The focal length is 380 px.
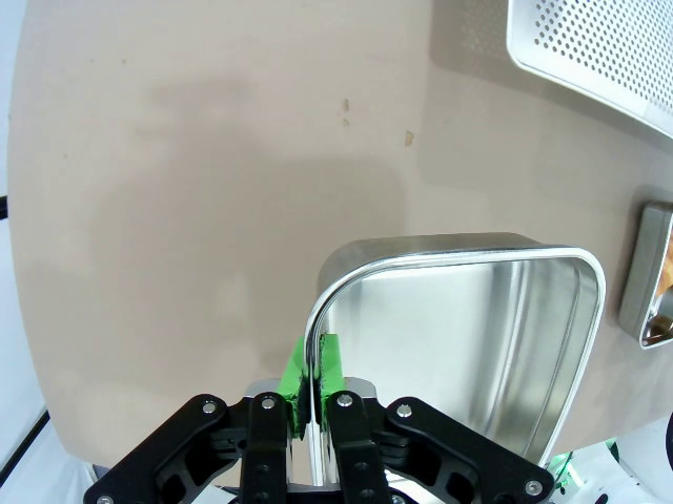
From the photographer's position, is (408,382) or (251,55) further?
(251,55)

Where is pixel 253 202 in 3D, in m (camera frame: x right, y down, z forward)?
(-0.066, -0.045, 0.302)

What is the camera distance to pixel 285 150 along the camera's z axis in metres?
0.293

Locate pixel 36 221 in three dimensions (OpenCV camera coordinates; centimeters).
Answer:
(-27.9, -3.4, 27.6)

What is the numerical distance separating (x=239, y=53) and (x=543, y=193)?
11.92 inches

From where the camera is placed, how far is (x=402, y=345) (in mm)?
215

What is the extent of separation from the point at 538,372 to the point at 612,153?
0.291 meters

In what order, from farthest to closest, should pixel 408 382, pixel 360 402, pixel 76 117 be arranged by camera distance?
pixel 76 117 → pixel 408 382 → pixel 360 402

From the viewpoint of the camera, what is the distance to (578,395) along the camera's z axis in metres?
0.429

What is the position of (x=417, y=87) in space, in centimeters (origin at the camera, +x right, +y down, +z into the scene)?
(6.8, -14.1, 29.0)

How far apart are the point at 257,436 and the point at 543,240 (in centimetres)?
35.1

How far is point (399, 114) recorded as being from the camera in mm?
295

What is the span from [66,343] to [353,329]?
30.7cm

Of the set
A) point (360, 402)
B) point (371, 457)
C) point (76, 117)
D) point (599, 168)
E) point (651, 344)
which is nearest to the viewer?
point (371, 457)

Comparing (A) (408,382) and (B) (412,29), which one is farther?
(B) (412,29)

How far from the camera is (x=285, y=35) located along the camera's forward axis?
264 millimetres

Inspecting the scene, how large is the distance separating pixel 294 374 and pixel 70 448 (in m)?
0.440

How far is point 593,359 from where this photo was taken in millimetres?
413

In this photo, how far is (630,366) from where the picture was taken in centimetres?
43.5

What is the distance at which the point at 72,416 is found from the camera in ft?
1.115

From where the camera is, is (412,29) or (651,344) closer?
(412,29)

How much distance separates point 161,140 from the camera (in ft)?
0.906

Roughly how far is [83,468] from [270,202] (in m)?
1.515
